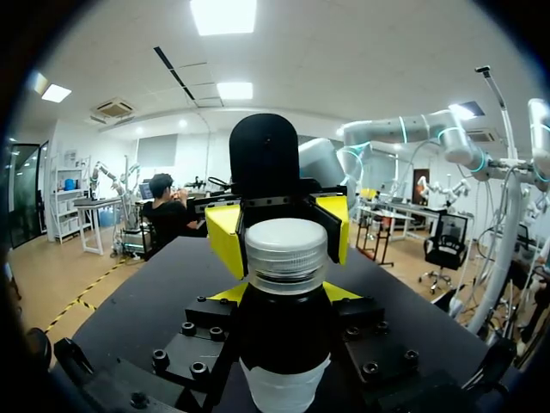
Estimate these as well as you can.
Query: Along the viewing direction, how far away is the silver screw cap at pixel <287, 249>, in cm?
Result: About 6.6 cm
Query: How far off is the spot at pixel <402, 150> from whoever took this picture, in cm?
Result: About 406.6 cm
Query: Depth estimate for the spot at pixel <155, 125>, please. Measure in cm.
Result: About 302.8 cm
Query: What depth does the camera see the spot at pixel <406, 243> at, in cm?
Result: About 339.9 cm
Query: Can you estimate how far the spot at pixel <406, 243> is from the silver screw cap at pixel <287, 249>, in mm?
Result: About 4426 mm
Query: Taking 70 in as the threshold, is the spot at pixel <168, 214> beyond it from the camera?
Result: No
